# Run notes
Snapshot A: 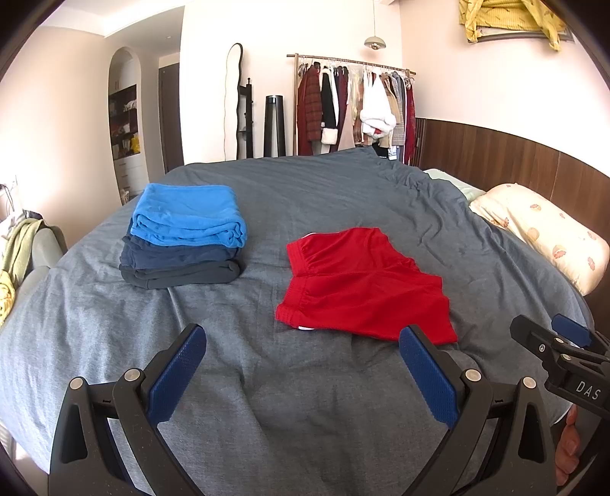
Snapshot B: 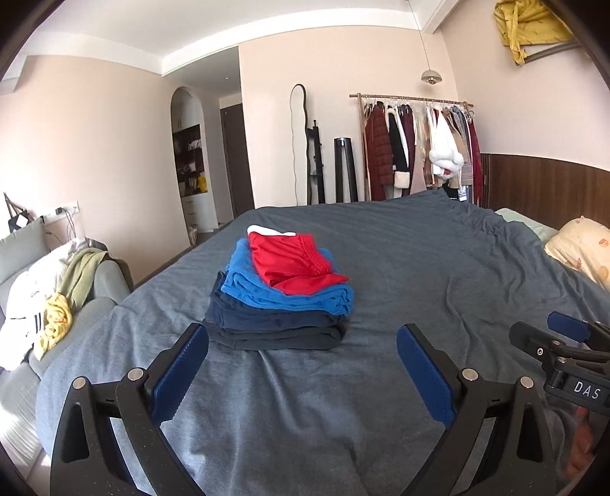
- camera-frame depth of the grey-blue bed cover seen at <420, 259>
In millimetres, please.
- about 688 mm
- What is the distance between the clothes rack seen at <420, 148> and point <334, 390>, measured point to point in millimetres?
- about 1661 mm
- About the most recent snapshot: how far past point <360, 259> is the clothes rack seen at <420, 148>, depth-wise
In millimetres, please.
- about 660 mm
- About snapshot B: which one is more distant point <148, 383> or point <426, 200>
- point <426, 200>
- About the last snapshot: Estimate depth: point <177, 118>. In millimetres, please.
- about 2886 mm
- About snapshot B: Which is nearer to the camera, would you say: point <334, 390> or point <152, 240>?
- point <334, 390>
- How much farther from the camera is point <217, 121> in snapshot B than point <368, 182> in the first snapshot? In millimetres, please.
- 2044 mm
